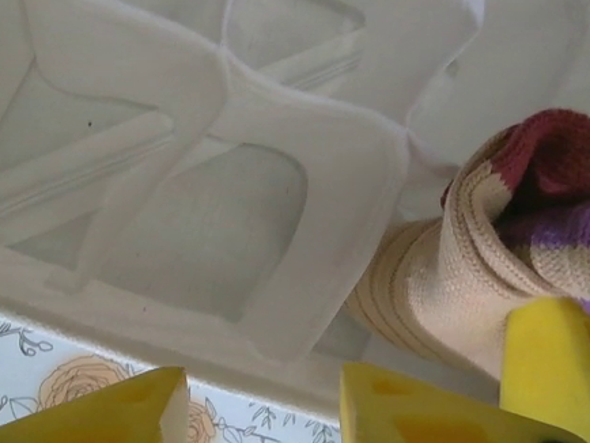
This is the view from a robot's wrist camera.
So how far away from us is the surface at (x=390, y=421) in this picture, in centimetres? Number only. 7.2
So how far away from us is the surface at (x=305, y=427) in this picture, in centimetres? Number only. 24.7
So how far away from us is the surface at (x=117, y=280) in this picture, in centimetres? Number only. 21.1
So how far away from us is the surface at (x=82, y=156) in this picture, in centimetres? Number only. 20.5
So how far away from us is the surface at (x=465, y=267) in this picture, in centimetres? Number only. 11.9
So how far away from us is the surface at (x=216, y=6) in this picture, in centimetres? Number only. 23.0
